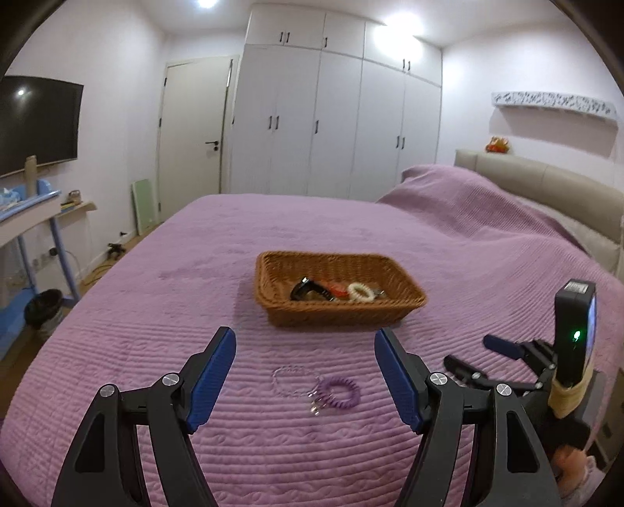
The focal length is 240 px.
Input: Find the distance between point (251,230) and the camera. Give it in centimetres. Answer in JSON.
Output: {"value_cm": 78.6}
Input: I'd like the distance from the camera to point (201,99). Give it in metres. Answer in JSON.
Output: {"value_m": 2.021}
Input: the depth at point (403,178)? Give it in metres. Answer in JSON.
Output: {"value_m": 1.691}
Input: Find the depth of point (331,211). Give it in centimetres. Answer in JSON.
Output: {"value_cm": 118.4}
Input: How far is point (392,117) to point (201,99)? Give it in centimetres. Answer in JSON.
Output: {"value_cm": 206.4}
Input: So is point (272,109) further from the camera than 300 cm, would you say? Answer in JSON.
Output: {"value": false}
